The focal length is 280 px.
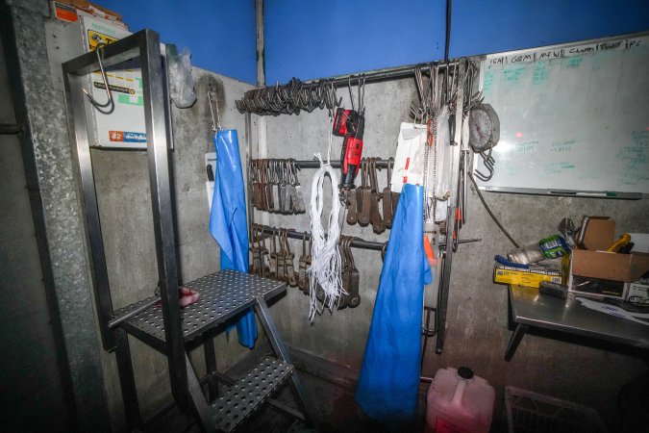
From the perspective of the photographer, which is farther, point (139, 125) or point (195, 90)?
point (195, 90)

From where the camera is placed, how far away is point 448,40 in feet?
5.57

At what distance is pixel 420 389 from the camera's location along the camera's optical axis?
2.17 m

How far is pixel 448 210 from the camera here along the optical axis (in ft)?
5.62

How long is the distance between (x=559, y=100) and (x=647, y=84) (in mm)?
356

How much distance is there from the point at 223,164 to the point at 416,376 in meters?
1.90

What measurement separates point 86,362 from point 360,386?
5.32ft

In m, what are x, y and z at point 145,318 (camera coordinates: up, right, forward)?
(-0.47, -0.84, 1.31)

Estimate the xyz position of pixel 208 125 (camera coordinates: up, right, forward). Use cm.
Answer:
(64, -83, 199)

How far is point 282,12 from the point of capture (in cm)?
222

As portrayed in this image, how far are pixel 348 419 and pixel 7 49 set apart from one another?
275 centimetres

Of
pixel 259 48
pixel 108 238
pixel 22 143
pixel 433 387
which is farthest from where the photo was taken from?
pixel 259 48

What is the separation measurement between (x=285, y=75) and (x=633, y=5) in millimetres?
2065

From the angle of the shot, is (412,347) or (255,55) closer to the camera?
(412,347)

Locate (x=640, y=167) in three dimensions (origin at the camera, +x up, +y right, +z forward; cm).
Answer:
(25, 166, 147)

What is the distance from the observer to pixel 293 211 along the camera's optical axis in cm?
219

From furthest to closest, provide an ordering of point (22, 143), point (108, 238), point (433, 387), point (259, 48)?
point (259, 48) > point (433, 387) > point (108, 238) > point (22, 143)

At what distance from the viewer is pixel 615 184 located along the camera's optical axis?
60.2 inches

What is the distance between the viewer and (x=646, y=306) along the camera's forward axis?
142 centimetres

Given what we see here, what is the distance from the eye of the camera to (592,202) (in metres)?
1.60

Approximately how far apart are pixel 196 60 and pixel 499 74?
6.33 ft

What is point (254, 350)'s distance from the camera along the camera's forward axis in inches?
102

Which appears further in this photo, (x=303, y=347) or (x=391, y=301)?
(x=303, y=347)
